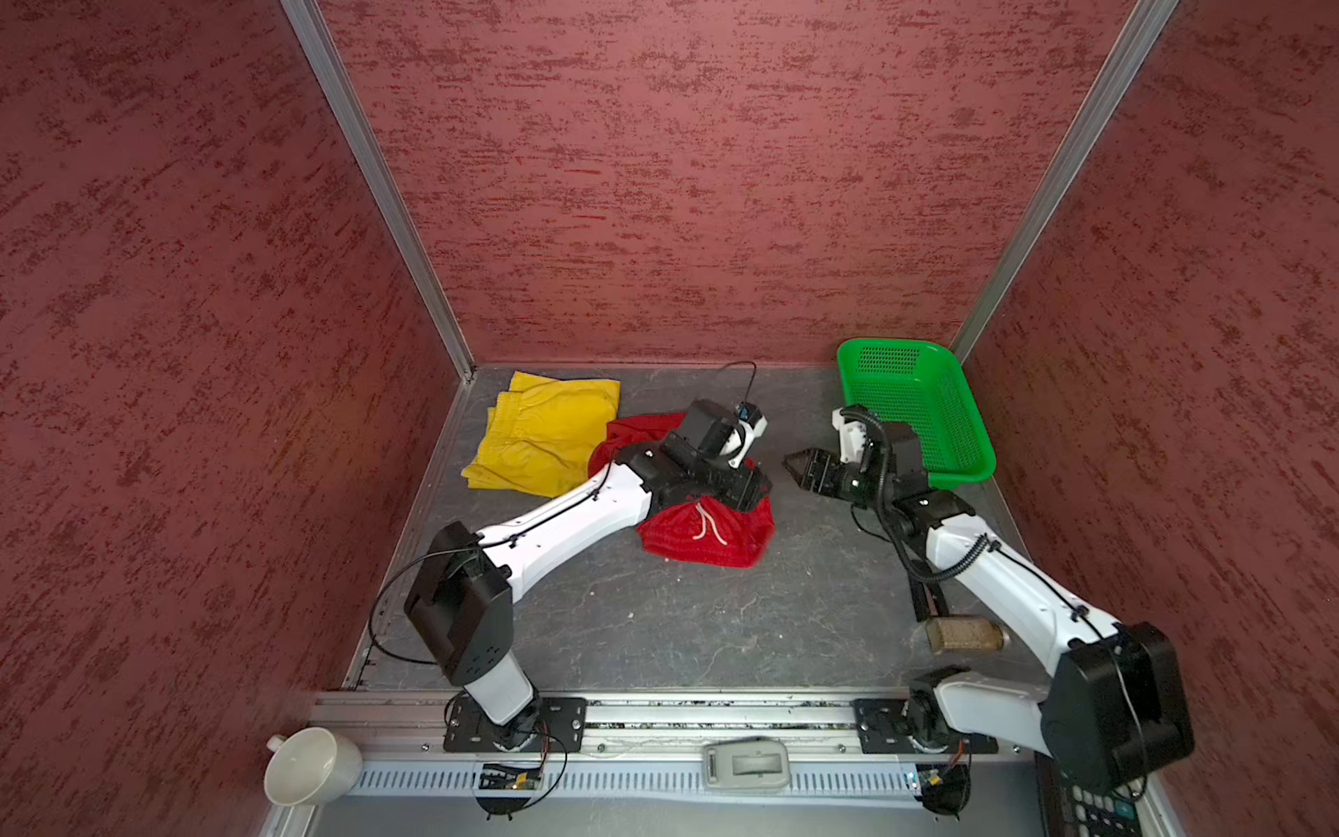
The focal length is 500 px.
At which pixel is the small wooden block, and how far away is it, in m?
(944, 633), 0.800 m
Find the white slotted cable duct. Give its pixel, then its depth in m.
(844, 775), 0.721 m
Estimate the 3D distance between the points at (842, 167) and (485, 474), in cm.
88.4
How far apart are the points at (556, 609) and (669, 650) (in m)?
0.204
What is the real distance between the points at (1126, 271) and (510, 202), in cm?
104.0
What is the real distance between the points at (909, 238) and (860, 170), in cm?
18.5
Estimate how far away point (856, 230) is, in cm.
98.5
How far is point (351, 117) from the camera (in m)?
0.816
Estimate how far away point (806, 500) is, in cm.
100.5
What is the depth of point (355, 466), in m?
0.854
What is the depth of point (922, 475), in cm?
65.2
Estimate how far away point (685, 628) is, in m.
0.848
